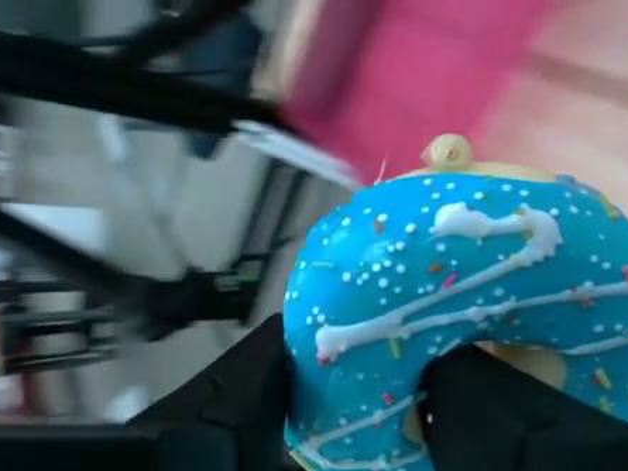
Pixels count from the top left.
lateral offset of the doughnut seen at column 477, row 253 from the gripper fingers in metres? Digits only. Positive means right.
0.017
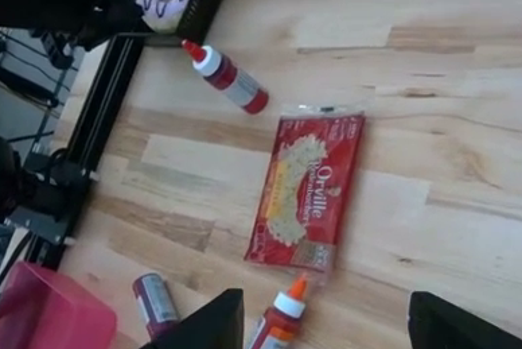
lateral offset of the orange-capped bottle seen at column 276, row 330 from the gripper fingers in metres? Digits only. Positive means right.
-0.021
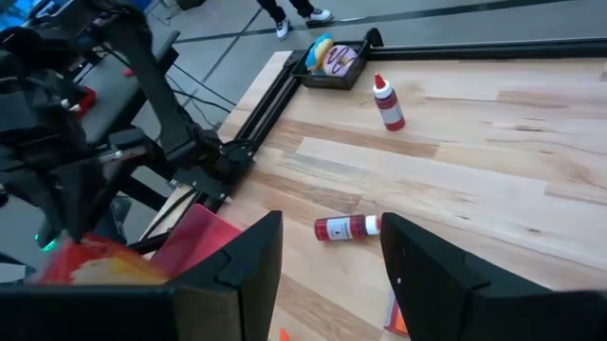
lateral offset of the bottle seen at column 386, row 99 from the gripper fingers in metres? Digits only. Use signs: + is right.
0.123
